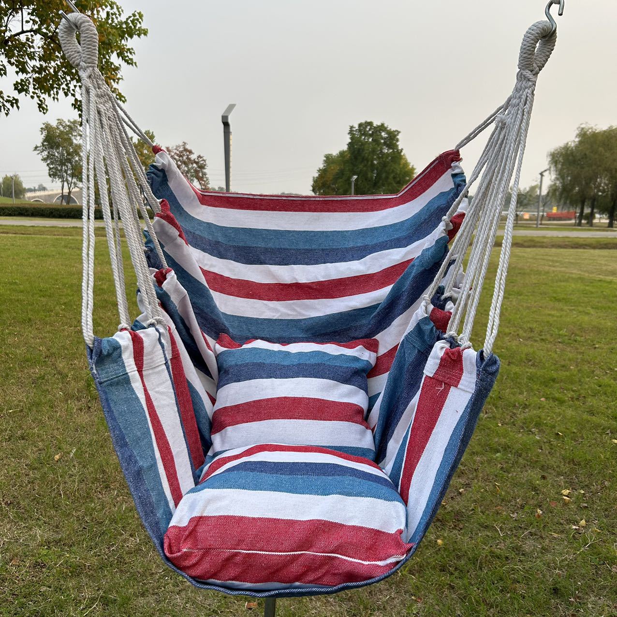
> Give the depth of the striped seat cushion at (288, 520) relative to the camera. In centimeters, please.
Around 117.7 cm
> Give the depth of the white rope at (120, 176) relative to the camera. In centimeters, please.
Around 130.7 cm
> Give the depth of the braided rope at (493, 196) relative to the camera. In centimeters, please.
Around 130.2 cm
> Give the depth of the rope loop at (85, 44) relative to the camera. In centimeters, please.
Around 126.0 cm
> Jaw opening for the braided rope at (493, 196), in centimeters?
Around 9.3 cm
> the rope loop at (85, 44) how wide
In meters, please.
Around 0.066 m
